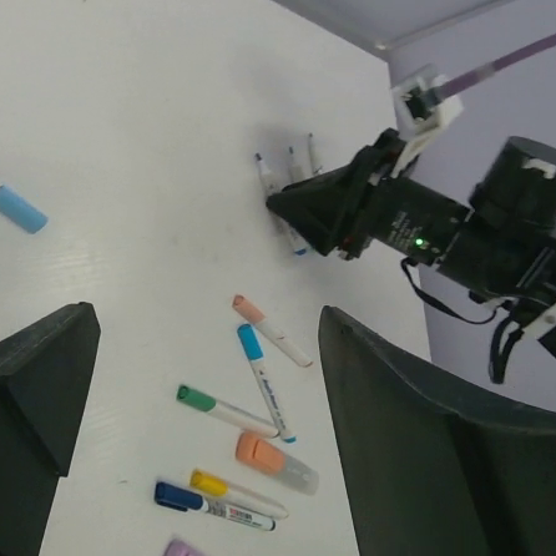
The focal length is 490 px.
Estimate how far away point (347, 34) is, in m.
0.679
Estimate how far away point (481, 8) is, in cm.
71.0
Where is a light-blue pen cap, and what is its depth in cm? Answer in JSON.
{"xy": [247, 337], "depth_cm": 41.2}
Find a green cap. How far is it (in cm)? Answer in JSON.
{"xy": [188, 397], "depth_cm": 35.2}
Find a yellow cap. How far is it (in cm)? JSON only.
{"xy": [203, 481], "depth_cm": 35.3}
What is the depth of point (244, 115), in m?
0.453
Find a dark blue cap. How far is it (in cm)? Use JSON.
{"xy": [170, 496], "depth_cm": 32.7}
